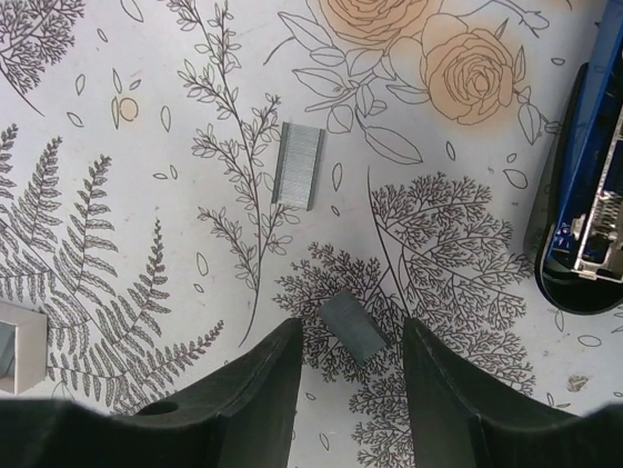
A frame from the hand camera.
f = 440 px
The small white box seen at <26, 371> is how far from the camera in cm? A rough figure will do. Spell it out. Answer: Seventeen centimetres.
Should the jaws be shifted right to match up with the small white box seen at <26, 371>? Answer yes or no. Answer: No.
